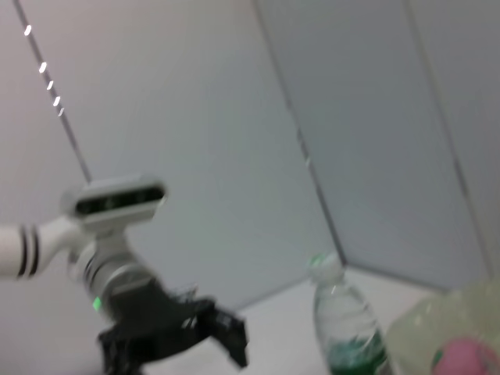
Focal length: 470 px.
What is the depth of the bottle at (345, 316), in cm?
43.1
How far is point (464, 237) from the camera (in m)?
0.622
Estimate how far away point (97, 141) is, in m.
0.821
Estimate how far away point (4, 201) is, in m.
0.768
